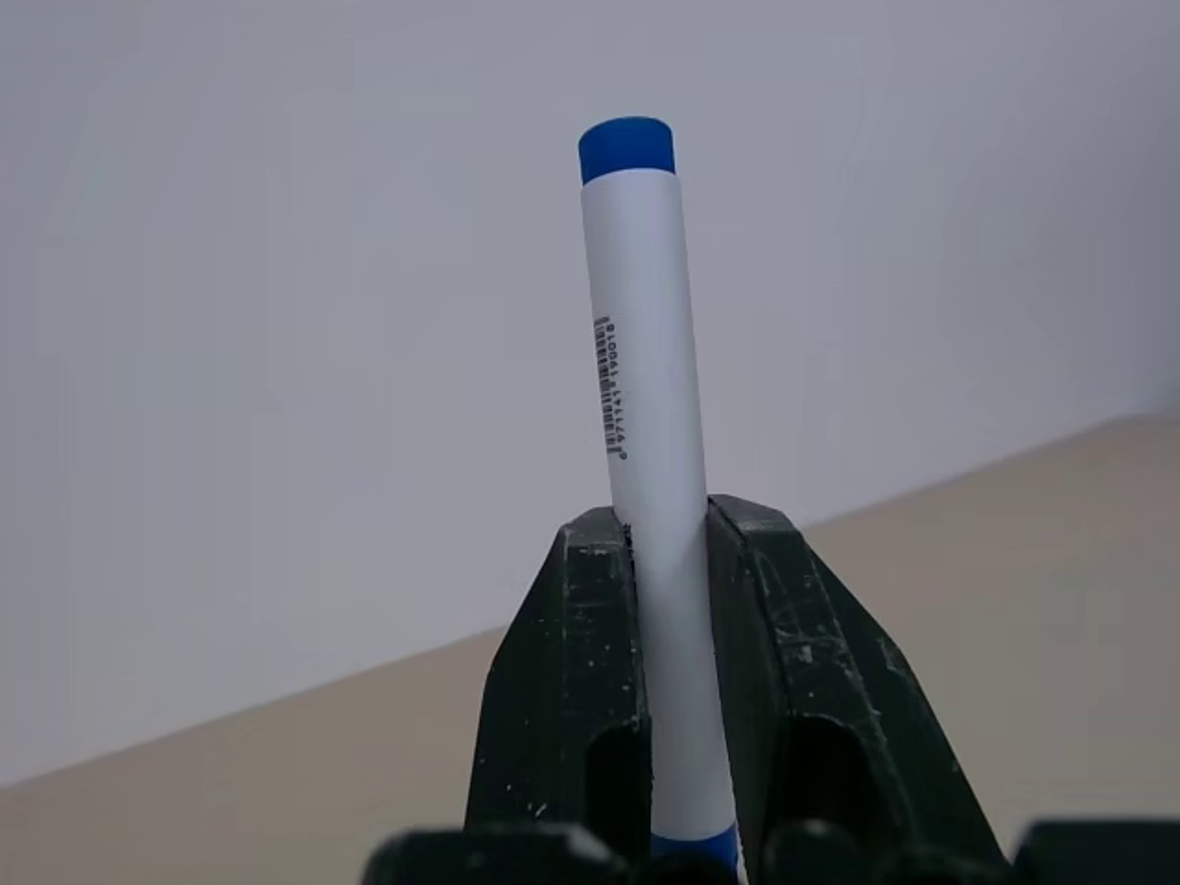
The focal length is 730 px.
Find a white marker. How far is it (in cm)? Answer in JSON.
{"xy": [649, 443], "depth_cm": 9.1}
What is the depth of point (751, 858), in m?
0.07
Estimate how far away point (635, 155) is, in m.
0.09
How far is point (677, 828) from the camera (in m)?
0.09
